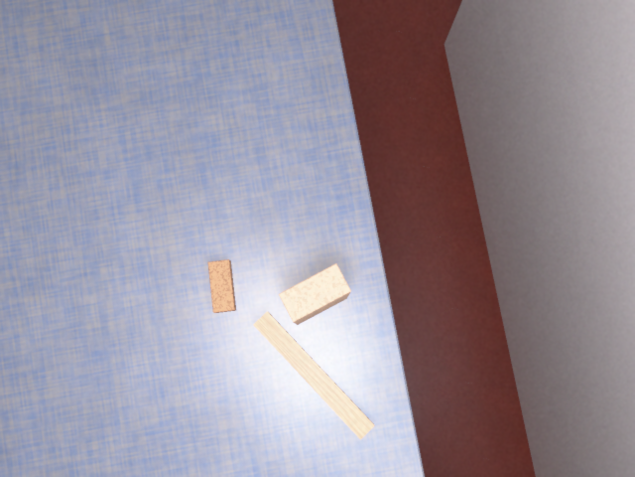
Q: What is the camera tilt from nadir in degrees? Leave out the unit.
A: 7
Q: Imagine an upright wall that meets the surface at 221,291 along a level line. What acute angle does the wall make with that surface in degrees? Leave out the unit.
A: 90
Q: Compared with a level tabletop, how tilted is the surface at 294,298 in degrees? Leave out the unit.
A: 0
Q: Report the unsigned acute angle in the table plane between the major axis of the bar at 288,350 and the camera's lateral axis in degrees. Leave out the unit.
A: 46
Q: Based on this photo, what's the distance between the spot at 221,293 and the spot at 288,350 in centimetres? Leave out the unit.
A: 9.4
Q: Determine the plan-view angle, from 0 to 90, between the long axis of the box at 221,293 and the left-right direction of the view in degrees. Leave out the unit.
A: 83
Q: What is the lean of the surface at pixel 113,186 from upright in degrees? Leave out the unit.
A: 90
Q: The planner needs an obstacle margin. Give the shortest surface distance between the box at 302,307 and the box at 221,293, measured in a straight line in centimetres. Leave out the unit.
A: 5.4
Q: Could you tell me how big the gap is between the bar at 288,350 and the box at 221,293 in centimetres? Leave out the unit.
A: 2.5
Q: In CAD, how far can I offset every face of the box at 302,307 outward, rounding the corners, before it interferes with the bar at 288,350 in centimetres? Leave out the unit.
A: 1.3
